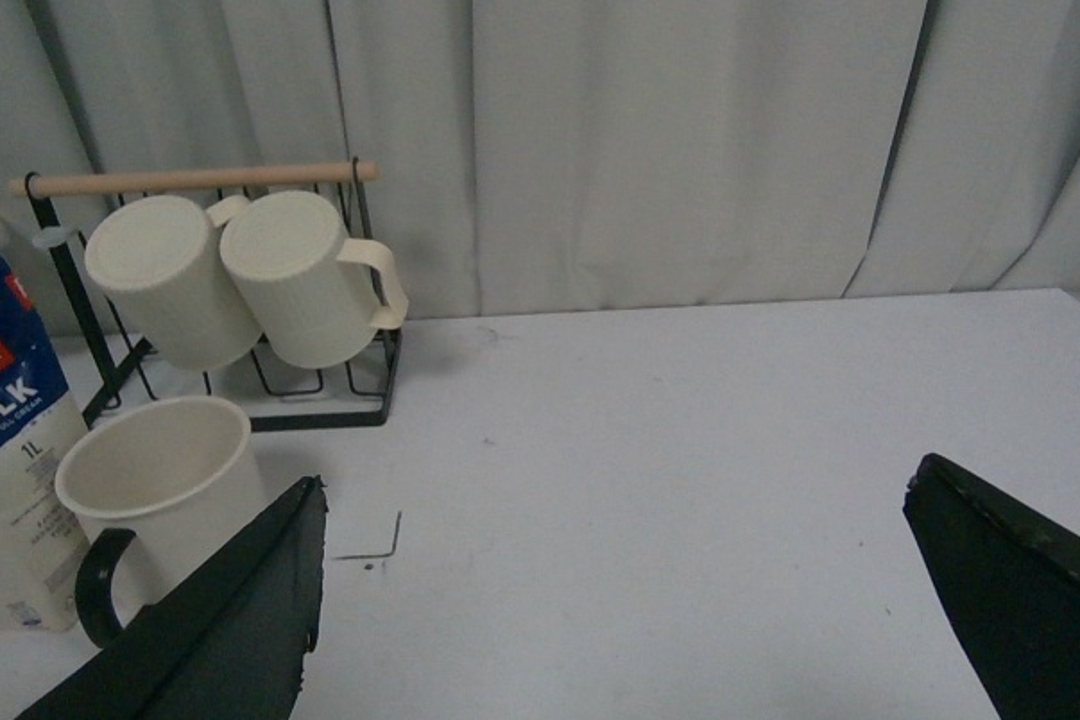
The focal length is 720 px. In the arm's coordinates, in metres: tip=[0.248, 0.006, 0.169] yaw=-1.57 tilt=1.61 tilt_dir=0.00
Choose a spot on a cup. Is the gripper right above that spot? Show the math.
Cup: at (149, 257)
Where the gripper would land: below the image
Error right in the image ≈ -0.239 m
Error up in the image ≈ 0.314 m
Image right, in the arm's axes = (cos(yaw), sin(yaw)) = (cos(-1.57), sin(-1.57)) = (0.001, -1.000)
Image up, in the arm's axes = (-sin(yaw), cos(yaw)) = (1.000, 0.001)
Move = error right * image right + error up * image up = -0.239 * (0.001, -1.000) + 0.314 * (1.000, 0.001) = (0.314, 0.239) m
New position = tip + move = (0.248, 0.006) + (0.314, 0.239) = (0.562, 0.245) m
Distance to move = sqrt(0.314^2 + 0.239^2) = 0.395 m
Lined up (within 0.02 m)? 0.395 >= 0.02, so no
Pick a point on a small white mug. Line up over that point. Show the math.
Small white mug: at (169, 473)
Where the gripper would land: below the image
Error right in the image ≈ -0.228 m
Error up in the image ≈ 0.250 m
Image right, in the arm's axes = (cos(yaw), sin(yaw)) = (cos(-1.57), sin(-1.57)) = (0.001, -1.000)
Image up, in the arm's axes = (-sin(yaw), cos(yaw)) = (1.000, 0.001)
Move = error right * image right + error up * image up = -0.228 * (0.001, -1.000) + 0.250 * (1.000, 0.001) = (0.250, 0.228) m
New position = tip + move = (0.248, 0.006) + (0.250, 0.228) = (0.498, 0.234) m
Distance to move = sqrt(0.250^2 + 0.228^2) = 0.338 m
Already lined up (within 0.02 m)? 0.338 >= 0.02, so no
